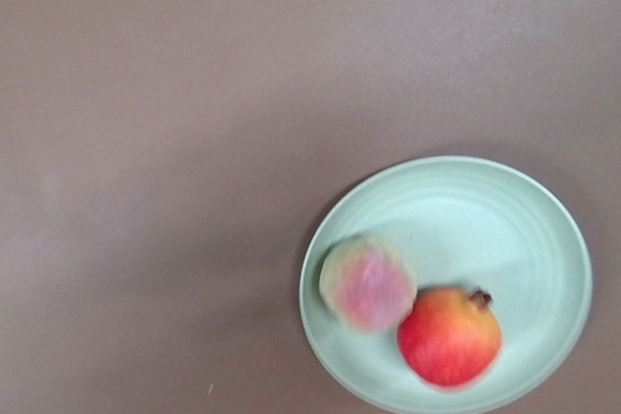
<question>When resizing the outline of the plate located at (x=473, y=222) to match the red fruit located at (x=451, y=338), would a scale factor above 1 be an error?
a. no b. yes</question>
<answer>b. yes</answer>
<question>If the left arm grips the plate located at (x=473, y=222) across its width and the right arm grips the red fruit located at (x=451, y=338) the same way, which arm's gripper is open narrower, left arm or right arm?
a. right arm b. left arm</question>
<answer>a. right arm</answer>
